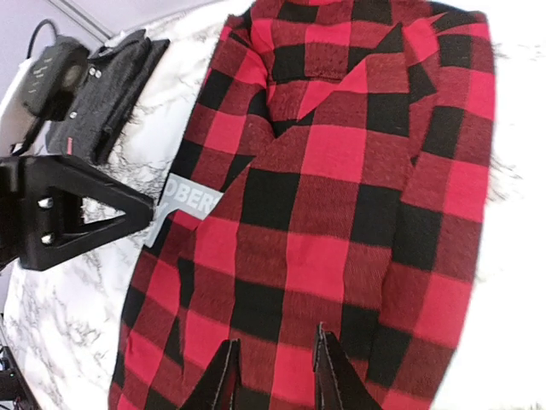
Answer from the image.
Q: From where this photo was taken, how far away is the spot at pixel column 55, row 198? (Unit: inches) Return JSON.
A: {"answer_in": 5.5}
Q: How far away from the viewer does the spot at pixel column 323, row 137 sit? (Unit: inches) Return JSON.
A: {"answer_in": 7.6}
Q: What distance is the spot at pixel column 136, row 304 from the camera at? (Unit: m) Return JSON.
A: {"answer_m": 0.240}
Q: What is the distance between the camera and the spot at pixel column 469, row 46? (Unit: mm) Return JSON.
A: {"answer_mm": 167}
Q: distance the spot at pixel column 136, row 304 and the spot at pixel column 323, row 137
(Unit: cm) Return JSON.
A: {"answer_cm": 21.4}
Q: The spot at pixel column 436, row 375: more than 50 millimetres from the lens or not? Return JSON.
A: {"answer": true}
